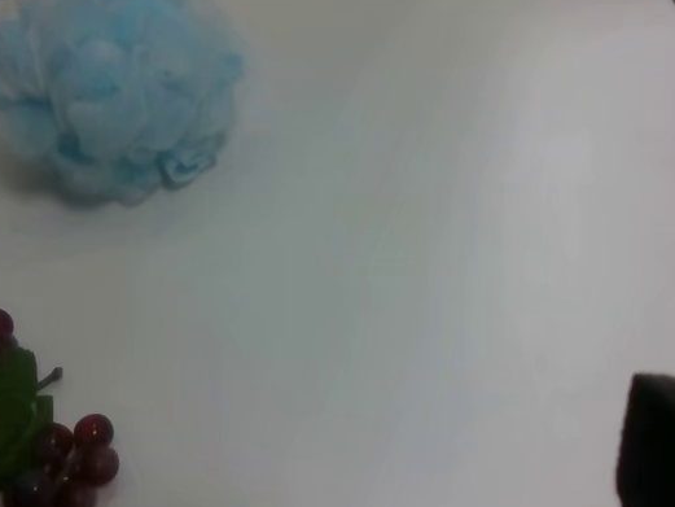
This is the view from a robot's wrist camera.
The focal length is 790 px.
Question: Along the viewing direction, how far away is pixel 350,427 (centimetres)? Roughly is fine.
Answer: 38 centimetres

Question: Tell me how far into the scene pixel 74,0 sits, measured from the camera. (Unit: centimetres) Roughly is fine.
Answer: 41 centimetres

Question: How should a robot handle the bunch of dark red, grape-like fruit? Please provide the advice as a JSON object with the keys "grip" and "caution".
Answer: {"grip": "Use a gentle grasp that supports the bunch as a whole.", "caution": "Avoid squeezing or pulling on individual fruits, as they may be crushed or detached."}

Question: Between the spot at 0,418 and pixel 74,0, how far is it (centimetres)? Roughly is fine.
Answer: 21 centimetres

Question: Determine whether the spot at 0,418 is positioned at a distance of less than 30 centimetres from the camera.
Answer: no

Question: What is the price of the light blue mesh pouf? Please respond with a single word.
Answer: Unknown

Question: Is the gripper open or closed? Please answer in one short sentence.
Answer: It cannot be determined with certainty, as only a dark shape at the right edge, possibly part of the gripper, is visible.

